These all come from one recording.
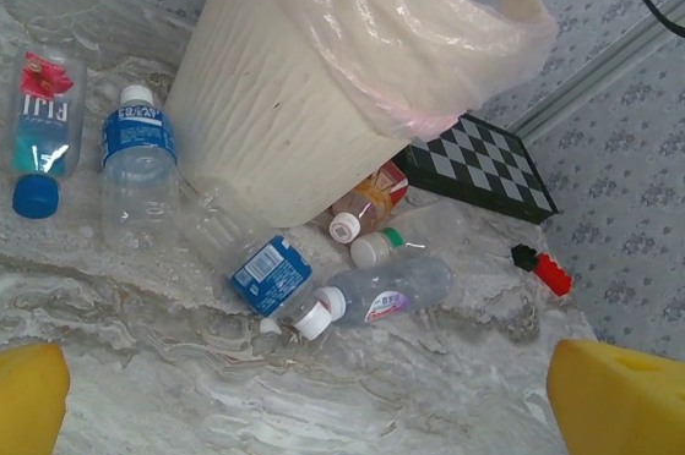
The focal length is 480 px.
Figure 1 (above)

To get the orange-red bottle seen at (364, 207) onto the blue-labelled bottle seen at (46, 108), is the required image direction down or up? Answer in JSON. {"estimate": "up"}
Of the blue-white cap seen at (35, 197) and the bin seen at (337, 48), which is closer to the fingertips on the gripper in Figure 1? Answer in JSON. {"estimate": "bin"}
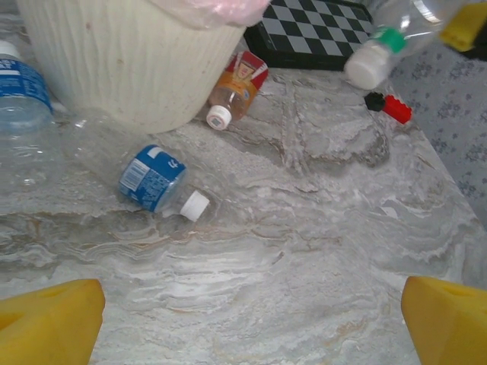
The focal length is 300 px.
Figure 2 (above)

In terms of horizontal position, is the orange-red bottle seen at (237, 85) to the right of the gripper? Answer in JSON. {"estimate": false}
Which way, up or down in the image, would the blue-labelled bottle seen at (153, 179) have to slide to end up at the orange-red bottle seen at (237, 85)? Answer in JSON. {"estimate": "up"}
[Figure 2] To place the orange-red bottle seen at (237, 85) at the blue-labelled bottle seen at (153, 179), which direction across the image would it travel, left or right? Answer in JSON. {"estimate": "left"}
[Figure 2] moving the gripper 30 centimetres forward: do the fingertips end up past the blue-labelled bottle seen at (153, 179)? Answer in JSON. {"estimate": true}
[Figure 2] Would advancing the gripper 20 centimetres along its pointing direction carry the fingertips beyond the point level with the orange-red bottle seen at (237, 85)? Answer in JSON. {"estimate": false}
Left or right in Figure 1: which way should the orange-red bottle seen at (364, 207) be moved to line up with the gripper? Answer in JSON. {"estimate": "left"}
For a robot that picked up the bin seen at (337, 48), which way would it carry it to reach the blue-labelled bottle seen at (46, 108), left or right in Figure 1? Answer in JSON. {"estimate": "left"}
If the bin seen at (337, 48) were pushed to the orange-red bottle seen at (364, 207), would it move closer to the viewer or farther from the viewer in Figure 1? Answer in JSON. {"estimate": "farther"}
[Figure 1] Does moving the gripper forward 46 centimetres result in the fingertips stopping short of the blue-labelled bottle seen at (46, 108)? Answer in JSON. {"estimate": false}
